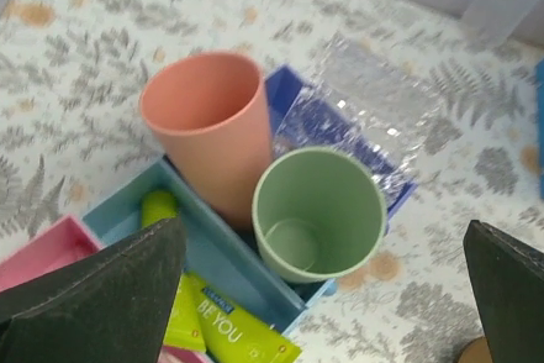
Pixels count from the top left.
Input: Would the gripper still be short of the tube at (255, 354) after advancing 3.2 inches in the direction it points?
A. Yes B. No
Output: B. No
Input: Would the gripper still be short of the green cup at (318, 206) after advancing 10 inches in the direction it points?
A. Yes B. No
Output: B. No
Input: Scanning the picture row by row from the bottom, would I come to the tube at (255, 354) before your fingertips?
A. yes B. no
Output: A. yes
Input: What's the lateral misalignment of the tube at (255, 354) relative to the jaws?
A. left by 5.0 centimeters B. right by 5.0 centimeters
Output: A. left by 5.0 centimeters
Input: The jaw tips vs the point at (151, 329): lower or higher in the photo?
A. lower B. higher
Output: B. higher
